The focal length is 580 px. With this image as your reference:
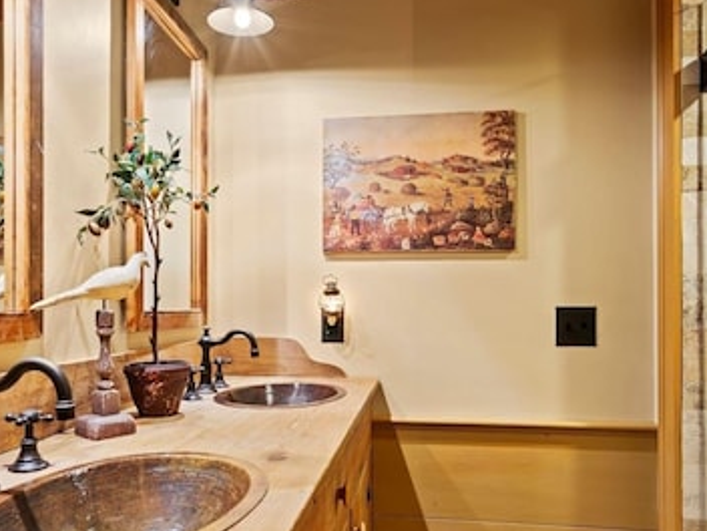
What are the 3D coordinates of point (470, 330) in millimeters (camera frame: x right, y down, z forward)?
(405, 234, 2051)

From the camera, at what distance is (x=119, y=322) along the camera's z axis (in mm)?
1411

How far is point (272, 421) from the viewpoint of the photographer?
126 centimetres

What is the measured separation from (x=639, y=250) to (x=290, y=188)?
1223 millimetres

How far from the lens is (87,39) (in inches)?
50.3

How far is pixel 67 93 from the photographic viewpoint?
3.90ft

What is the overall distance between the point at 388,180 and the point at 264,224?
1.60 ft

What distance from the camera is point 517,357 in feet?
6.68

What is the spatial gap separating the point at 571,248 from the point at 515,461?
29.7 inches

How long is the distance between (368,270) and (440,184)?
395 mm

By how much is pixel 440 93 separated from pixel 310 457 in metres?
1.52

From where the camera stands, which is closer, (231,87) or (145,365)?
(145,365)

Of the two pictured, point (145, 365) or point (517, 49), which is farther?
point (517, 49)

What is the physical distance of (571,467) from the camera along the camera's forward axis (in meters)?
1.98

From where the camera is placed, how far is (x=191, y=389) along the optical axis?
1.63m

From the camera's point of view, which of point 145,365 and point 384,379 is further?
point 384,379

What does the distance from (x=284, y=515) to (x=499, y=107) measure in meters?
1.72

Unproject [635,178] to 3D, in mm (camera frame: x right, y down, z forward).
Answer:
(934, -286, 2017)

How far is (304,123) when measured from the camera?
215 cm

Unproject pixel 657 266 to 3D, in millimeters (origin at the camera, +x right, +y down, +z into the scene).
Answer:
(974, 9, 1940)

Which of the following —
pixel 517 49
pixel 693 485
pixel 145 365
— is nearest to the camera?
pixel 145 365

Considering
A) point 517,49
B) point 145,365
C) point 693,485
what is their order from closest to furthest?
point 145,365, point 693,485, point 517,49

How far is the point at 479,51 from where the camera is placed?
2099mm
